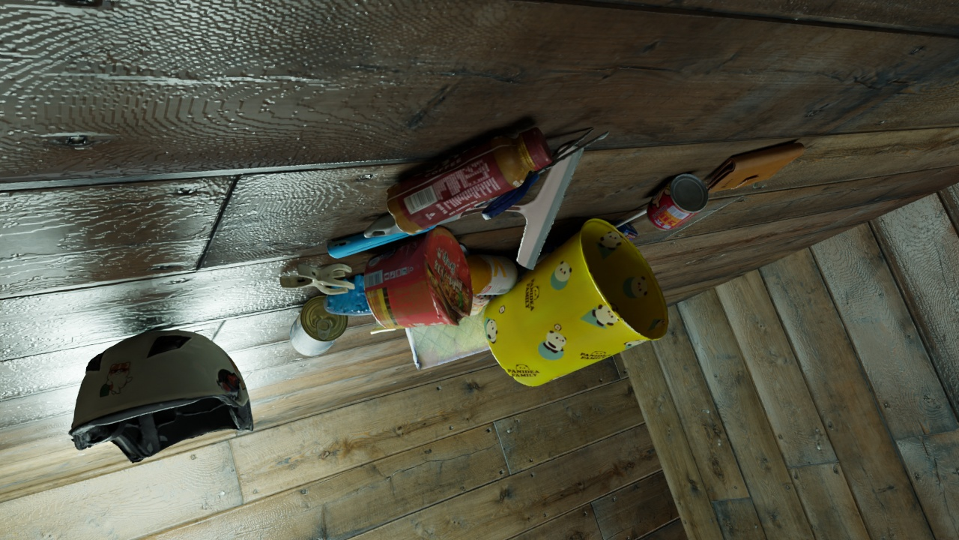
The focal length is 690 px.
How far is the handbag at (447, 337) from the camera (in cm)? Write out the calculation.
Edge pixels: (405, 330), (486, 306)
Actual span ≈ 16.8 cm
Span in the image = √((486 − 405)² + (330 − 306)²) = 84 px
Distance = focal length × actual span / span in the image = 690 × 16.8 / 84 = 138.0 cm
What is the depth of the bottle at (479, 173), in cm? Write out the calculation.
Edge pixels: (390, 214), (546, 142)
Actual span ≈ 17.9 cm
Span in the image = √((546 − 390)² + (214 − 142)²) = 172 px
Distance = focal length × actual span / span in the image = 690 × 17.9 / 172 = 71.8 cm
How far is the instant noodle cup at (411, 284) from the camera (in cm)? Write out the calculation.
Edge pixels: (363, 279), (471, 279)
Actual span ≈ 14.8 cm
Span in the image = 471 − 363 = 108 px
Distance = focal length × actual span / span in the image = 690 × 14.8 / 108 = 94.6 cm
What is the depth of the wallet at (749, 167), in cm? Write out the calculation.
Edge pixels: (705, 179), (805, 151)
Actual span ≈ 17.1 cm
Span in the image = √((805 − 705)² + (179 − 151)²) = 104 px
Distance = focal length × actual span / span in the image = 690 × 17.1 / 104 = 113.5 cm
